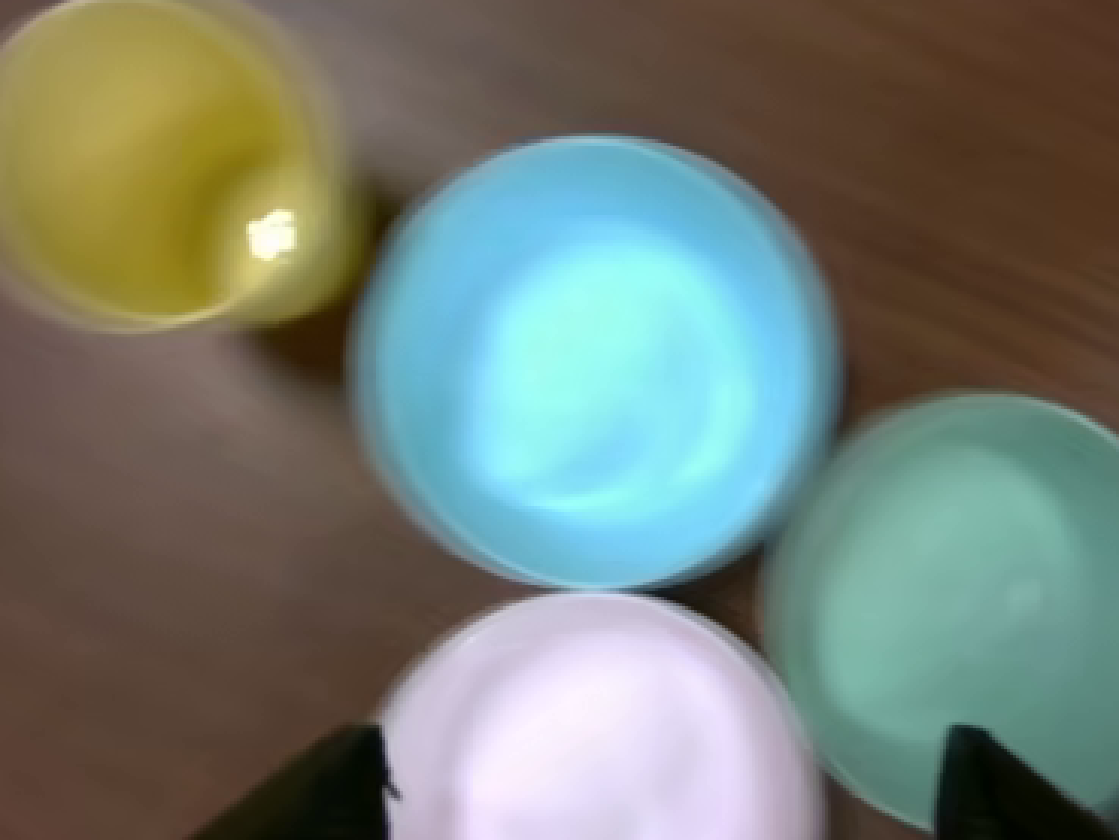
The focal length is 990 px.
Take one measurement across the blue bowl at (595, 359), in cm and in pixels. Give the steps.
Real size ≈ 12.1 cm
Edge pixels: (595, 137), (595, 589)
Size in the image = 589 - 137 = 452 px
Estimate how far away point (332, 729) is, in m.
0.30
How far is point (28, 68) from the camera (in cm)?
22.0
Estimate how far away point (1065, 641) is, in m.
0.31
